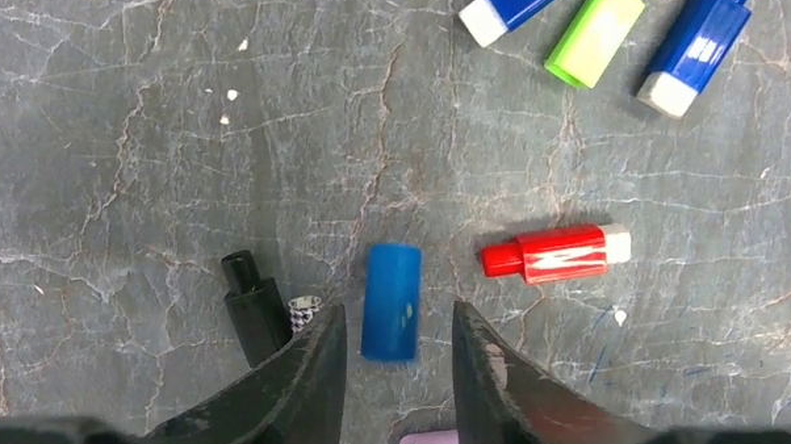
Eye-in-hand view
1. Is the separation between the green-capped pen and the tool tip below 0.2 m?
yep
